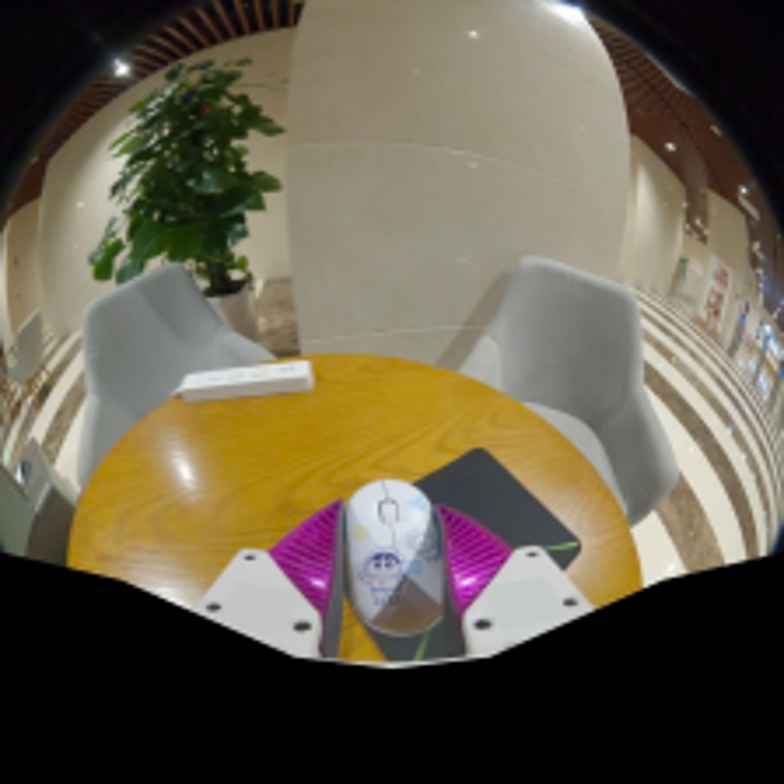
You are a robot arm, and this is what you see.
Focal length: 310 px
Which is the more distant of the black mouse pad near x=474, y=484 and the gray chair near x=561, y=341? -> gray chair
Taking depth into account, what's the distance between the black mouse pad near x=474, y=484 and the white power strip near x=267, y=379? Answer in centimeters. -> 33.9
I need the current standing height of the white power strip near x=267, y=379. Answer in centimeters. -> 3.0
